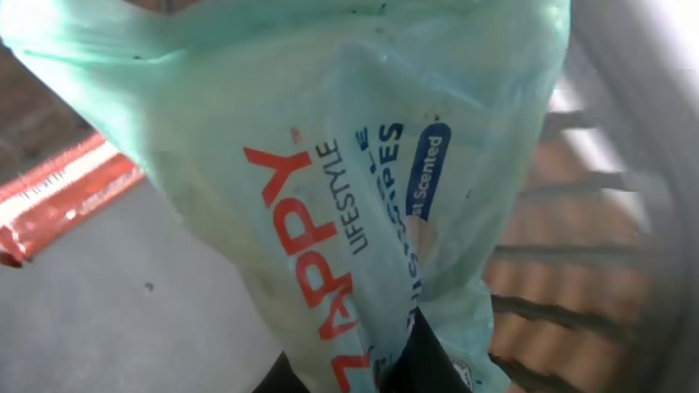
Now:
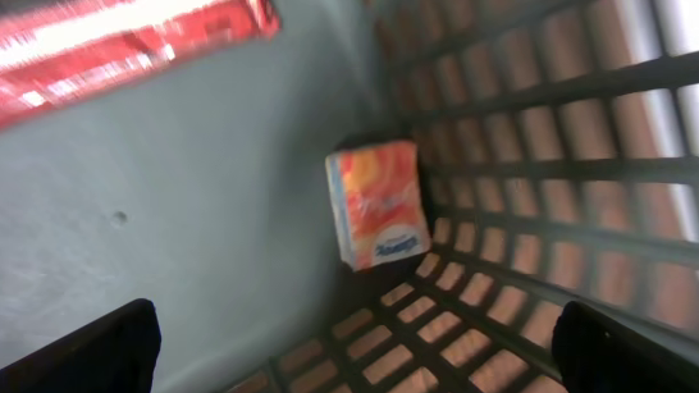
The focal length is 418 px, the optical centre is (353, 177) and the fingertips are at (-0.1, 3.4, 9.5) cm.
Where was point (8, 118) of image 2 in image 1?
[54, 234]
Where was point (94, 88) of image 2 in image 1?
[111, 198]
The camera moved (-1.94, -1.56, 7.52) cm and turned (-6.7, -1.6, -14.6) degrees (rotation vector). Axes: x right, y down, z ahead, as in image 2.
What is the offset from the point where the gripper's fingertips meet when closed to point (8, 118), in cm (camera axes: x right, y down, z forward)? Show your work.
Match in image 1: (54, 234)
Lens distortion: small
Without the rotation = (54, 234) rotated by (6.7, 1.6, 14.6) degrees = (72, 111)
Parallax in x = 72 - 8 = 64 px
Pixels from centre = 72 - 353 = -281 px
Depth = (focal length * move right - pixels from centre * move ahead) / parallax = (418 * (-1.94) - (-281) * 7.52) / 64 = (-810.92 - (-2113.12)) / 64 = 1302.2 / 64 = 20.3 cm
Right of the camera ~ -17.0 cm
Down from the camera ~ -2.9 cm
Offset = (right, down, depth) - fingertips = (-17.0, -2.9, 20.3) - (-0.1, 3.4, 9.5) = (-16.9, -6.3, 10.8) cm
If I closed now, would that point be between the fingertips? no
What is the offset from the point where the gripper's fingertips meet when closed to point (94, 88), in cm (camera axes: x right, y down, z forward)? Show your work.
Match in image 1: (111, 198)
Lens distortion: small
Without the rotation = (111, 198) rotated by (6.7, 1.6, 14.6) degrees = (133, 90)
Parallax in x = 133 - 94 = 39 px
Pixels from centre = 133 - 353 = -220 px
Depth = (focal length * move right - pixels from centre * move ahead) / parallax = (418 * (-1.94) - (-220) * 7.52) / 39 = (-810.92 - (-1654.4)) / 39 = 843.48 / 39 = 21.6 cm
Right of the camera ~ -13.6 cm
Down from the camera ~ -4.6 cm
Offset = (right, down, depth) - fingertips = (-13.6, -4.6, 21.6) - (-0.1, 3.4, 9.5) = (-13.5, -8.0, 12.1) cm
If I closed now, would that point be between the fingertips? no
